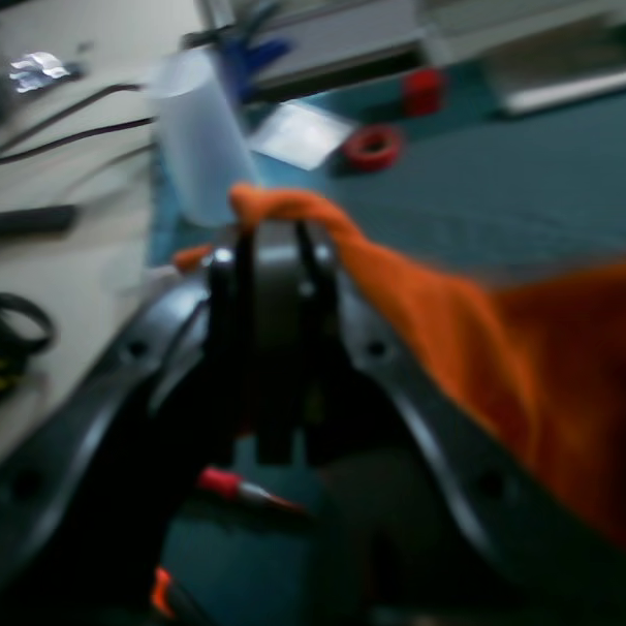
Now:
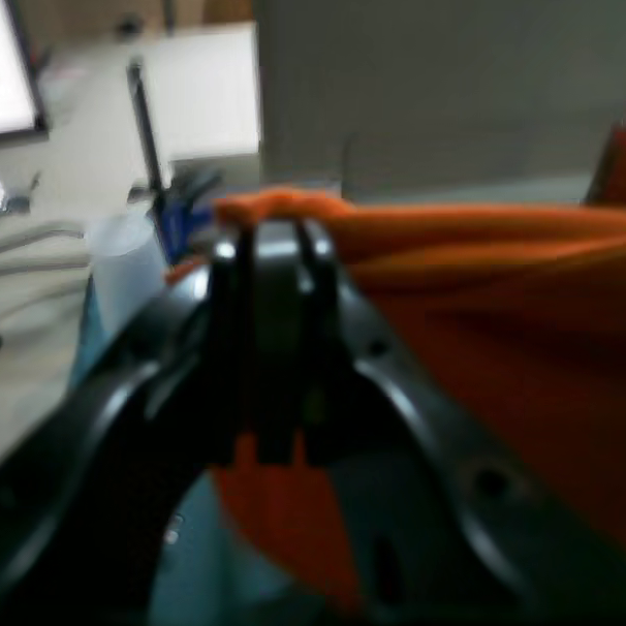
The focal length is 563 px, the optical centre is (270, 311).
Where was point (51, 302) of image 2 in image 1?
[118, 166]
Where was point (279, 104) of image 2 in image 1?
out of view
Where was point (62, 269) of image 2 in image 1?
[126, 128]
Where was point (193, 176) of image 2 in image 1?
[250, 7]
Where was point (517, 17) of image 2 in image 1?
out of view
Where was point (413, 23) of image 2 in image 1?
out of view
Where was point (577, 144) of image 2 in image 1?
out of view
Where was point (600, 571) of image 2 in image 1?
on the gripper
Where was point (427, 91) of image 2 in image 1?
out of view
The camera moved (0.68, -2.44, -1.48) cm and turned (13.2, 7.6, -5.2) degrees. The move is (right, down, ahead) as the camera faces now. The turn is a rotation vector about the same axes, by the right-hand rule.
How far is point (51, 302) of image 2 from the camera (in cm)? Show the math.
Match in image 1: (118, 166)
Lens distortion: small
Corrected for the turn = (118, 166) rotated by (-13.2, -7.6, 5.2) degrees = (50, 279)
Disparity in y = 279 − 302 = -23 px
Pixels from centre = 279 − 311 = -32 px
Depth = (focal length × move down − pixels from centre × move ahead) / disparity = (563 × (-2.44) − (-32) × (-1.48)) / (-23) = (-1373.72 − 47.36) / (-23) = -1421.08 / (-23) = 61.8 cm
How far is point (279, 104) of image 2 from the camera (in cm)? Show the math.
Match in image 1: out of view, so can't triangulate
Estimated depth ≈ 62.2 cm
